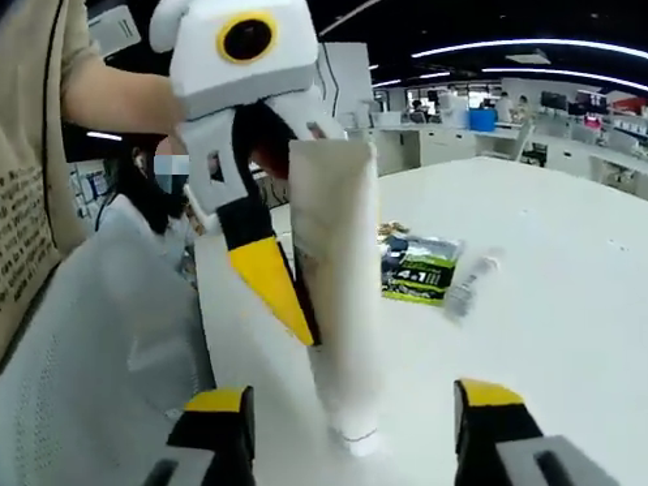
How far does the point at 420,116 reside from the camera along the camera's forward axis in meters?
3.900

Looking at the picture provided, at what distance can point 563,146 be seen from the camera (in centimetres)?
144.4

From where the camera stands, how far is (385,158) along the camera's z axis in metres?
3.786

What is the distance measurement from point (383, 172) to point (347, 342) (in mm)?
4021

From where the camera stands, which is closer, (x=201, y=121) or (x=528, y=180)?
(x=201, y=121)

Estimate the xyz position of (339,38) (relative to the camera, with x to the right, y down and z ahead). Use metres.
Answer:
(0.157, -3.718, 3.934)

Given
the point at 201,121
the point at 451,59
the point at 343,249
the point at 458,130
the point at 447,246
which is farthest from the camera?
the point at 451,59

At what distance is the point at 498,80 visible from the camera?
405.7 cm

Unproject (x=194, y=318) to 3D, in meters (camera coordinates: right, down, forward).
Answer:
(-0.182, 0.100, 0.340)

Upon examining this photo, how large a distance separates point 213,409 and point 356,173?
9.2cm

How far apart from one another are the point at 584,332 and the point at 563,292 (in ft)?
0.236

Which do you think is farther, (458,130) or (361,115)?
(361,115)

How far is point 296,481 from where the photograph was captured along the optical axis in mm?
131

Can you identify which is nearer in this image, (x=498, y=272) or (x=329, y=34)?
(x=498, y=272)

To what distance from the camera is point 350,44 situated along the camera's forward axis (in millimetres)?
3978

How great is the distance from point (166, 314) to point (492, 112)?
3195 mm

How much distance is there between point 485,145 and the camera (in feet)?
7.538

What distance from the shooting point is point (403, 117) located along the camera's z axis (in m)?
3.835

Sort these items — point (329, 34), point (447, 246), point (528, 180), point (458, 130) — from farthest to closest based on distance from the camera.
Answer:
point (329, 34), point (458, 130), point (528, 180), point (447, 246)

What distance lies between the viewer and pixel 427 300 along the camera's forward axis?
0.924 ft

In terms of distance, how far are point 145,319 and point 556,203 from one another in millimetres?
788

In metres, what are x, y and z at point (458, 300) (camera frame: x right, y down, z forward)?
(0.130, 0.055, 0.240)

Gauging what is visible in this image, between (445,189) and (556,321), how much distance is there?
0.494 metres
